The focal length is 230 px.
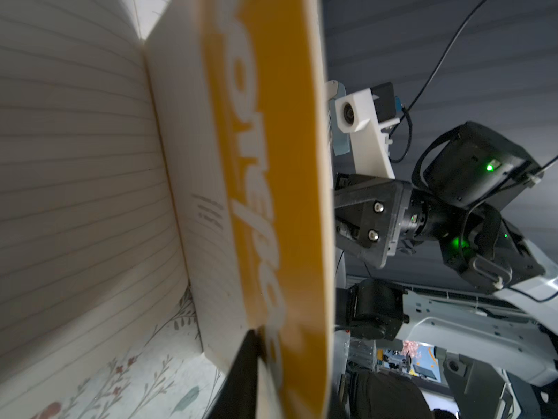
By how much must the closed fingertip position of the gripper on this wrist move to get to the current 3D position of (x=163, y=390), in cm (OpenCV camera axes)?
(-7.4, 5.9, 5.6)

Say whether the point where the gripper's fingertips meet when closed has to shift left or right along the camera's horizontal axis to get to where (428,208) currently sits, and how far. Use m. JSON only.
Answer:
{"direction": "right", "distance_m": 0.154}

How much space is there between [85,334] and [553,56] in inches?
27.57

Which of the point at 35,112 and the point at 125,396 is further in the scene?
the point at 125,396

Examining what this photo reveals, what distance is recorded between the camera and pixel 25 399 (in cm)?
9.2

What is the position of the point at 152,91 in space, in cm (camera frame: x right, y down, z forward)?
(-7.2, -6.3, 13.3)

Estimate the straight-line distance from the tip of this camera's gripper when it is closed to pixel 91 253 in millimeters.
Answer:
96

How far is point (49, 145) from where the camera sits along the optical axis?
97mm

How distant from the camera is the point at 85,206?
10.9cm

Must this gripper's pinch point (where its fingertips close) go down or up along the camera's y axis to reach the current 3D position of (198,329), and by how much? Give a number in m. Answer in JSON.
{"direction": "down", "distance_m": 0.035}

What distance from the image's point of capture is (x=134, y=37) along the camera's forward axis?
0.127 meters

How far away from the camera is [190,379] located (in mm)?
173

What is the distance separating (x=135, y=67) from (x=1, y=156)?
73 millimetres

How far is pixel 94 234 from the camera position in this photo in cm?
11.3

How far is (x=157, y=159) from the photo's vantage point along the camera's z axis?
0.463ft

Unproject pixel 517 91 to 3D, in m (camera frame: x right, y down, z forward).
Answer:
(0.444, -0.206, 0.439)

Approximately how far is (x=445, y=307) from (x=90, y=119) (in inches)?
18.96

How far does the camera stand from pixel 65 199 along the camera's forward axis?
10.2 centimetres

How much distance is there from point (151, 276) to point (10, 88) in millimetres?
99

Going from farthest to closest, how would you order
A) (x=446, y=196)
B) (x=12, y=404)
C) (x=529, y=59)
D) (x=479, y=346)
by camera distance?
(x=529, y=59), (x=479, y=346), (x=446, y=196), (x=12, y=404)

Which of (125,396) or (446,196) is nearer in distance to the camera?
(125,396)

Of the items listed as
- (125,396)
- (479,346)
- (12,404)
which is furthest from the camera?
(479,346)

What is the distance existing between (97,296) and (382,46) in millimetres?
596

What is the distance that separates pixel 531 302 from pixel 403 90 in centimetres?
42.1

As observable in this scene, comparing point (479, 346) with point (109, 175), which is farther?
point (479, 346)

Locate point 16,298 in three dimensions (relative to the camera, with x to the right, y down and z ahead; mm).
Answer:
(-101, 32, 89)

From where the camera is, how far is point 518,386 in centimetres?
33.2
